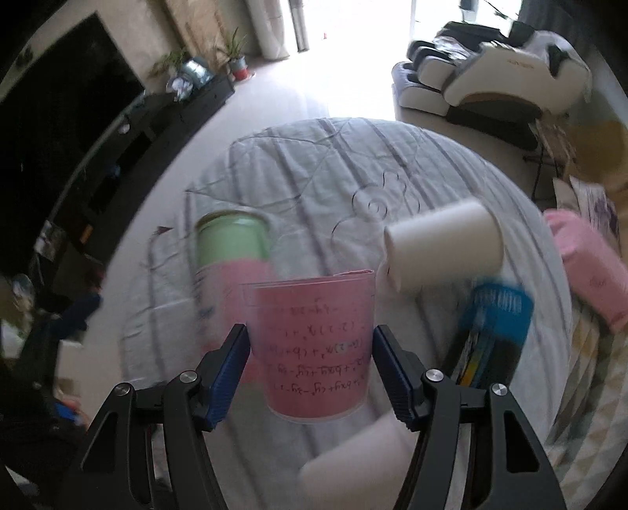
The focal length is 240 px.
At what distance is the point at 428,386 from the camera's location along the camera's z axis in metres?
0.07

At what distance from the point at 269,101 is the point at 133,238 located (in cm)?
128.2

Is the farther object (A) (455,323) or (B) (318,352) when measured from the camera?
(A) (455,323)

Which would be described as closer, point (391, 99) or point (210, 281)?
point (210, 281)

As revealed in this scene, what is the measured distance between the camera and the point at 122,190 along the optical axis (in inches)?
40.45

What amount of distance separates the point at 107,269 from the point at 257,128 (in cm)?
127.9

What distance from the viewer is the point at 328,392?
98 mm

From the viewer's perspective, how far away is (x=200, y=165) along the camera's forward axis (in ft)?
4.12

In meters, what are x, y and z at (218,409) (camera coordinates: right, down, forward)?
(-0.033, 0.051, 0.074)

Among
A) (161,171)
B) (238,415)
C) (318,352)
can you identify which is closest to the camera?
(318,352)

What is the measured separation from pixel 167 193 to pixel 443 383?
1.53 m

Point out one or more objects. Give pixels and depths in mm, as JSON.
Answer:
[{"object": "striped quilt", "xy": [298, 165], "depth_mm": 259}, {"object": "blue-capped dark can", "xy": [495, 334], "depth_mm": 132}, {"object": "green-and-pink can", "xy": [232, 251], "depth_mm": 168}, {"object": "white paper cup", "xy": [444, 249], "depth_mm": 159}]

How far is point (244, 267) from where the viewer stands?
0.17 m

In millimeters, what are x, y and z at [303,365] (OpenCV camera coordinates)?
(-3, 40, 96)

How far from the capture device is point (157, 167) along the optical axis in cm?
120.1

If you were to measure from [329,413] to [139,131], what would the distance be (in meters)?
1.57

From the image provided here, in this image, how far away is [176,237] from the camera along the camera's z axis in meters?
0.25

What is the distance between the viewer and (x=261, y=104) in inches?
54.75
